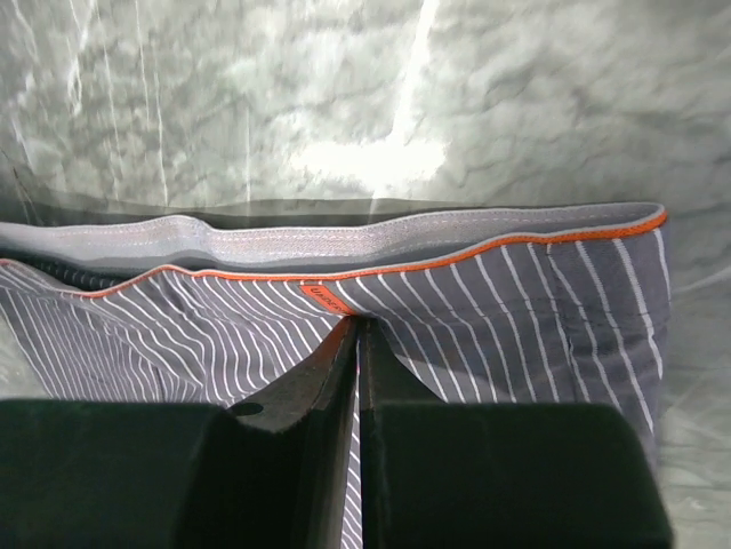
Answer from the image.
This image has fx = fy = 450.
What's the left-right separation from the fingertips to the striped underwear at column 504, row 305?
0.040 metres to the right
